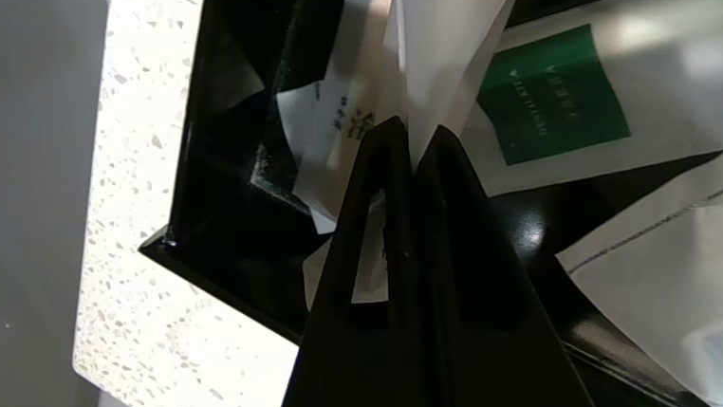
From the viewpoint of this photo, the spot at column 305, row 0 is 16 cm away.
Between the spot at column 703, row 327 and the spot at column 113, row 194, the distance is 20 cm.
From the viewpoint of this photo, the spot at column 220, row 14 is 13 cm away.
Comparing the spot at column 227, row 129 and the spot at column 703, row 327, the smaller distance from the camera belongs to the spot at column 703, row 327.
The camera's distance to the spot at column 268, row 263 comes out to 17 cm.
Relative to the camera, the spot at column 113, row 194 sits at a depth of 24 cm.
